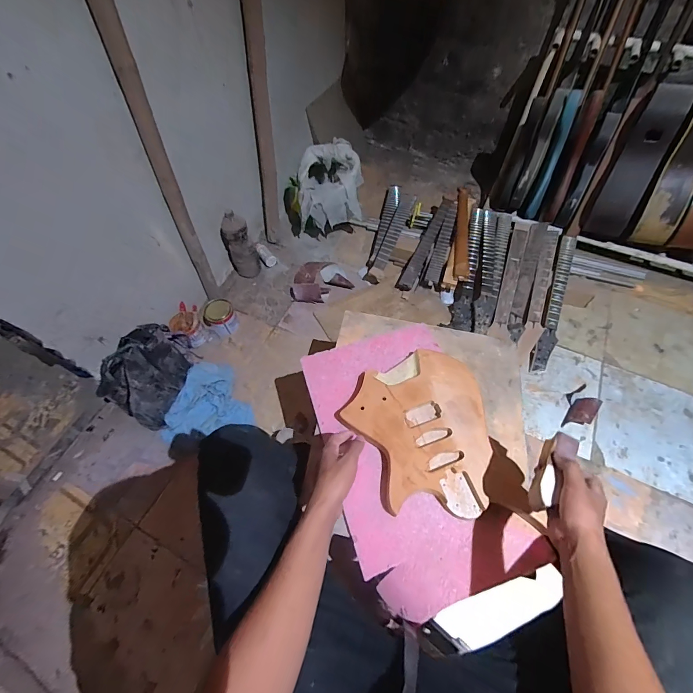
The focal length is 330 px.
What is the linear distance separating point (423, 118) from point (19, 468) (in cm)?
226.1

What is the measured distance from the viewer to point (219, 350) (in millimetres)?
1312

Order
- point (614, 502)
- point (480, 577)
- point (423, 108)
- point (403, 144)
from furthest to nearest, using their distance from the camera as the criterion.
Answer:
point (403, 144) > point (423, 108) > point (614, 502) > point (480, 577)

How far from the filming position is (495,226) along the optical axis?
1.480m

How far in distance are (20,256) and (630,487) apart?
1.782 m

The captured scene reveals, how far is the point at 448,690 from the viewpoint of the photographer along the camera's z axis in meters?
0.396

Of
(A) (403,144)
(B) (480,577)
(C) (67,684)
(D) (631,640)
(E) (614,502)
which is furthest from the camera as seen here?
(A) (403,144)

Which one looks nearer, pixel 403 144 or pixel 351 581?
pixel 351 581

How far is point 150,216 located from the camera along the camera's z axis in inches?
42.50

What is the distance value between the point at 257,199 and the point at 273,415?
93.8 centimetres

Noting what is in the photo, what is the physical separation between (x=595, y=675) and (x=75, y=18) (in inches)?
56.43

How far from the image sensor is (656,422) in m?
1.119

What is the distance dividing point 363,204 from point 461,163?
58.7 cm

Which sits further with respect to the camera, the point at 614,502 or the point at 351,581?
the point at 614,502

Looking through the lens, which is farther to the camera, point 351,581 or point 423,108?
point 423,108

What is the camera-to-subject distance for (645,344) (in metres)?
1.261

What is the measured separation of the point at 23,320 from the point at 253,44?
110.3cm

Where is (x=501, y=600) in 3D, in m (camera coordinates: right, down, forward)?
(0.396, 0.650, 0.853)

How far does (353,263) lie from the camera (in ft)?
4.869

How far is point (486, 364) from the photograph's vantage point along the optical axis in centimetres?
79.8

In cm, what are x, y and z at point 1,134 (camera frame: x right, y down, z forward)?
(-73.3, -45.1, 70.8)

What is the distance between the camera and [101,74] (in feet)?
2.694

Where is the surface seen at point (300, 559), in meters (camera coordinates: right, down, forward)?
(-0.055, 0.259, 0.404)
